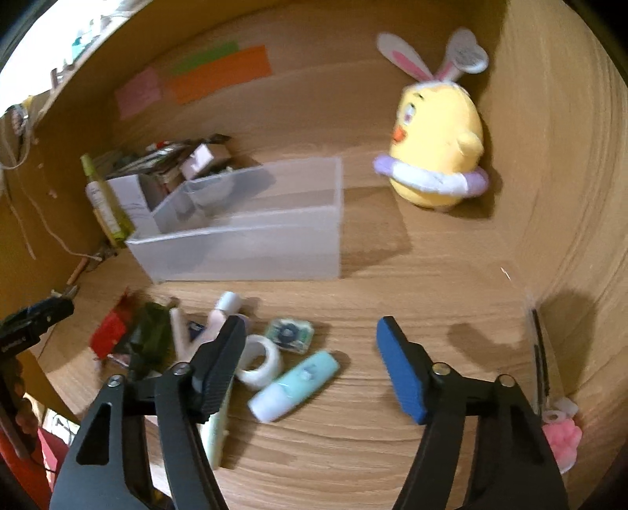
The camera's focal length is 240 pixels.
Prompt: What's the camera depth reading for the spot at <201, 342>?
Response: That's 18.4 cm.

Prompt: What's the camera depth reading for the spot at <205, 428>?
Response: That's 12.4 cm.

Prompt: What's the camera depth reading for the spot at <108, 212>?
Response: That's 34.2 cm.

Prompt: What's the camera depth reading for the spot at <405, 391>?
Response: That's 7.4 cm.

Prompt: What's the camera depth reading for the spot at <316, 455>?
Response: That's 12.3 cm.

Prompt: What's the camera depth reading for the spot at <299, 79>?
Response: That's 31.7 cm.

Prompt: Checking: how far is the spot at <434, 100> from my camera right now?
Response: 20.9 cm from the camera.

